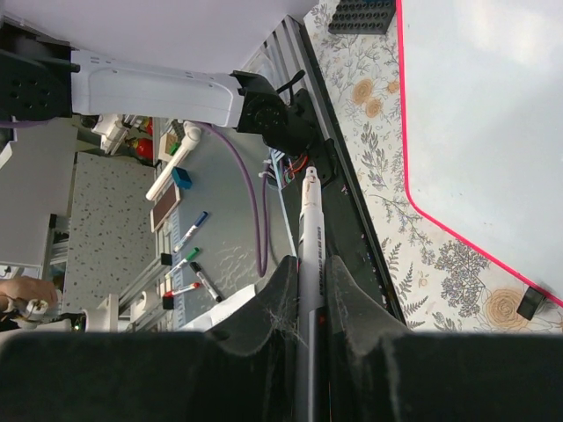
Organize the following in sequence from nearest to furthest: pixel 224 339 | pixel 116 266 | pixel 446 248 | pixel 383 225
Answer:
pixel 224 339, pixel 446 248, pixel 383 225, pixel 116 266

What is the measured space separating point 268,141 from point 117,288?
195.4 cm

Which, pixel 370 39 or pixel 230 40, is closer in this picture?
pixel 370 39

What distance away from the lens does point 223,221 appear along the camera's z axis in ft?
2.519

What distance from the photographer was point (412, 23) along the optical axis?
0.302 m

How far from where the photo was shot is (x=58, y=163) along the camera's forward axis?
2.531 metres

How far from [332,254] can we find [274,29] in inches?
20.21

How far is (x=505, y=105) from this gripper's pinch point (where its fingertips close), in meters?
0.207

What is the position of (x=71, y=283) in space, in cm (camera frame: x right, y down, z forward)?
(-111.5, 38.9, 212.1)

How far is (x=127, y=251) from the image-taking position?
2361mm

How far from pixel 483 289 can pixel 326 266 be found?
30.5 cm

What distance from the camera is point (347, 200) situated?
0.529 m

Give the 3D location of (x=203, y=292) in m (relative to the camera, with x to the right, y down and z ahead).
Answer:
(-0.151, 0.160, 0.760)

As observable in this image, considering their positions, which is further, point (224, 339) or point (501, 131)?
point (501, 131)

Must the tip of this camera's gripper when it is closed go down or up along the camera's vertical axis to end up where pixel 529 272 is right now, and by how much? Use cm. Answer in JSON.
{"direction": "down", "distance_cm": 3.3}

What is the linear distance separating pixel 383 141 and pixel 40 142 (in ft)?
8.634

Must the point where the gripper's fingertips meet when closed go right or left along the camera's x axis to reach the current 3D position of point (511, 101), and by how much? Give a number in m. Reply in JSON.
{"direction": "right", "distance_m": 0.149}

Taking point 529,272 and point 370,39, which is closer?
point 529,272

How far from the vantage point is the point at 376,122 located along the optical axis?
52.2 centimetres

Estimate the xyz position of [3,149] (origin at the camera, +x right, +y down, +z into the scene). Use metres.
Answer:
(-0.501, -0.112, 0.732)

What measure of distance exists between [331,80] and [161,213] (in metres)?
0.583

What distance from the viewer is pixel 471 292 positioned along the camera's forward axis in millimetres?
372

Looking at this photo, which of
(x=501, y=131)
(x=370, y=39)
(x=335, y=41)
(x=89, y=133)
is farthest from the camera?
(x=89, y=133)

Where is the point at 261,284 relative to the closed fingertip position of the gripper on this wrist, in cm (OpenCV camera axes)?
(-4.4, 10.1, 48.0)

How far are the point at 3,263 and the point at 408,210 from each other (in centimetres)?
233.0

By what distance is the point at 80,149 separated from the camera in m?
2.661

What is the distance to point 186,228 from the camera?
0.881 m
